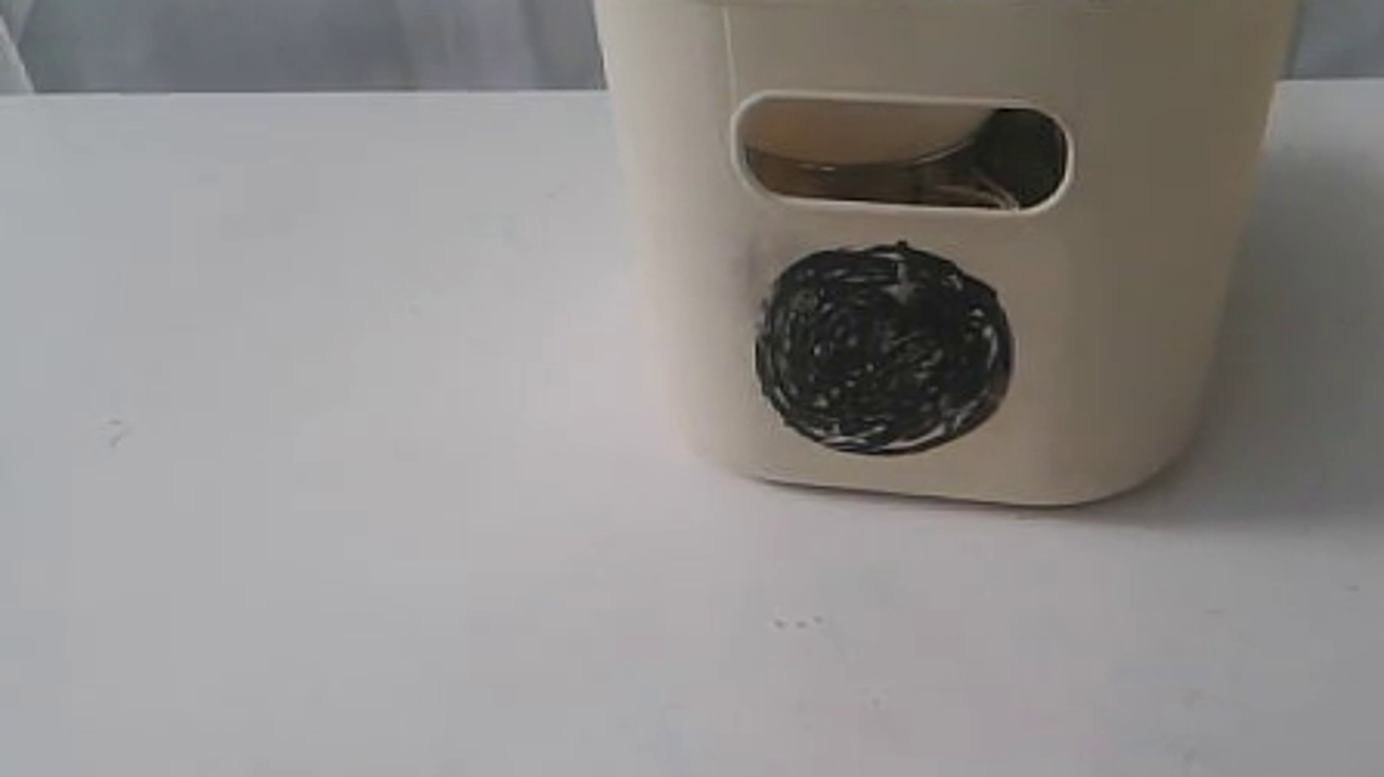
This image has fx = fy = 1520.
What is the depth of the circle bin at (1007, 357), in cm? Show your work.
Real size ≈ 15.1 cm
Opposite edges: (633, 210), (1243, 210)
Apparent size = 1243 − 633 = 610 px
Depth = focal length × real size / apparent size = 1520 × 15.1 / 610 = 37.6 cm
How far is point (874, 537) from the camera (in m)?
0.417
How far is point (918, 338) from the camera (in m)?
0.386
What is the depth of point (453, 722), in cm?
36.4
